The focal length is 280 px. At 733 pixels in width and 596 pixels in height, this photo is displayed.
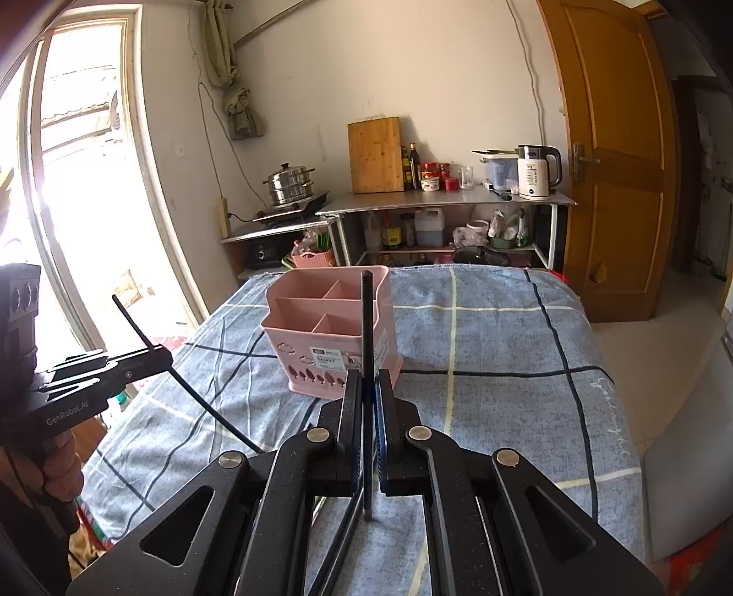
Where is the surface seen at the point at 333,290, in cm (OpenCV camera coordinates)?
(-3.8, -2.1, 34.4)

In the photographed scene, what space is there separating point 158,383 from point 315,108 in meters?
1.636

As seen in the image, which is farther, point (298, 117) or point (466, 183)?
point (298, 117)

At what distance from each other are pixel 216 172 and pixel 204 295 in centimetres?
71.2

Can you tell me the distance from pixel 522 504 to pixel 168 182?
1587mm

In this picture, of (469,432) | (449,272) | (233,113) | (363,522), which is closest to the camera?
(363,522)

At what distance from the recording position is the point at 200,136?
45.73 inches

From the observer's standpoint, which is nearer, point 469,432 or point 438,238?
point 469,432

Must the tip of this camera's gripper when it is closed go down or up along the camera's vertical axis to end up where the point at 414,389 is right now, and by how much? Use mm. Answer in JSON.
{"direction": "down", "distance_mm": 63}

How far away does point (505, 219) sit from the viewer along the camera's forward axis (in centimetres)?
130.7

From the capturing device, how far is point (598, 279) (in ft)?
3.652

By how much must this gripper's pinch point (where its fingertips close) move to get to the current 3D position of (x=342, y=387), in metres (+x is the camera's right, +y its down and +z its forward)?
(-0.028, 0.060, 0.202)

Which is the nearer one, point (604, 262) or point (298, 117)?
point (604, 262)

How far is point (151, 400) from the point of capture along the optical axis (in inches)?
14.79

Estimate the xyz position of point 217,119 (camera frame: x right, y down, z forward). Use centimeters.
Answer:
(-87.7, -112.4, 123.4)

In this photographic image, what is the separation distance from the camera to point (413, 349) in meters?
0.394

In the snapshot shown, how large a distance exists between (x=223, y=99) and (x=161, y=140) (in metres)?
0.562

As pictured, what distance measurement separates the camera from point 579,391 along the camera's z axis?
25.6cm

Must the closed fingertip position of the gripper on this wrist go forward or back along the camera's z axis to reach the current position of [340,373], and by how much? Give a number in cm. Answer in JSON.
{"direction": "forward", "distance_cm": 18.5}

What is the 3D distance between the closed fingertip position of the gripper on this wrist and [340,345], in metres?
0.158

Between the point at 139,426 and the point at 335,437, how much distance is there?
0.467 metres

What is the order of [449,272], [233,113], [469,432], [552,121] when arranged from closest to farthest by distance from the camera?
[469,432] < [449,272] < [552,121] < [233,113]

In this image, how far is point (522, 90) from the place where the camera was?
0.993 meters

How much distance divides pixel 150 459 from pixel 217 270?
136.2 cm

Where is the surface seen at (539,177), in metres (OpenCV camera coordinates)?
(0.713, -0.530, 0.897)

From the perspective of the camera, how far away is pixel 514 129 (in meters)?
1.141

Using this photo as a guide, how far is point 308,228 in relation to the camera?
1.272 meters
